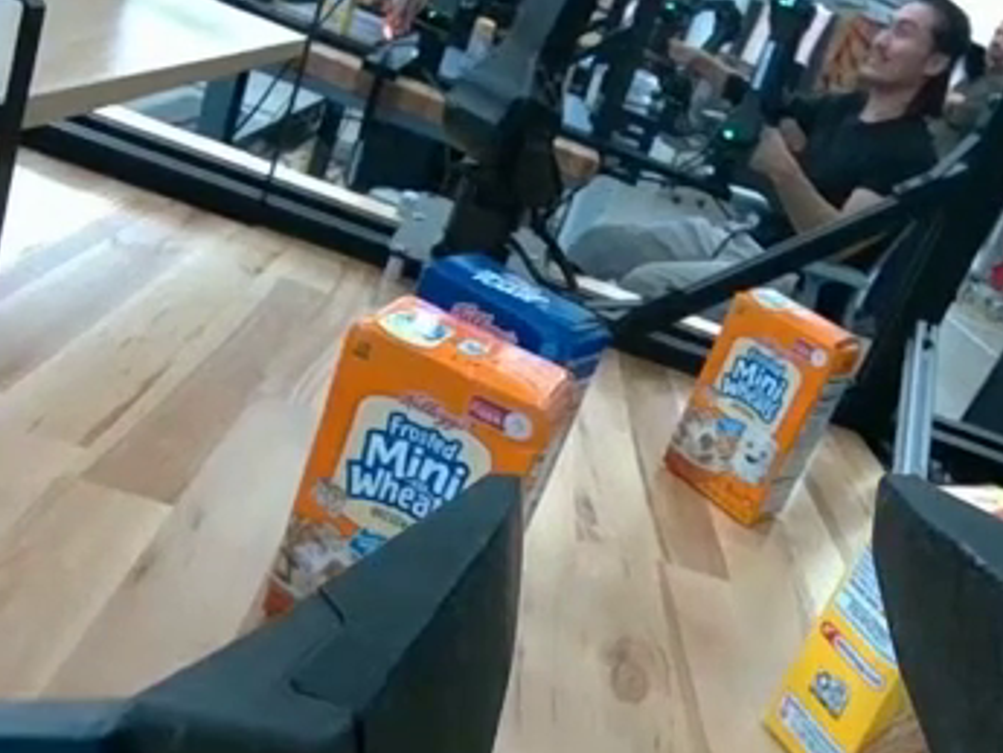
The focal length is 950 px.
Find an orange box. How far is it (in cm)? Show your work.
Pixel: (783, 353)
Opposite edges: (709, 499), (808, 311)
Apparent size = √((808 − 709)² + (499 − 311)²) = 212 px
True size ≈ 13.1 cm
Depth = focal length × true size ÷ apparent size = 950 × 13.1 ÷ 212 = 58.7 cm
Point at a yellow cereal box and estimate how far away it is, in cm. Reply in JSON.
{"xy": [841, 722], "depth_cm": 37.2}
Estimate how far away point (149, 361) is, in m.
0.477
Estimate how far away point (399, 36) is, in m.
1.894
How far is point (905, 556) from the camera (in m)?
0.097
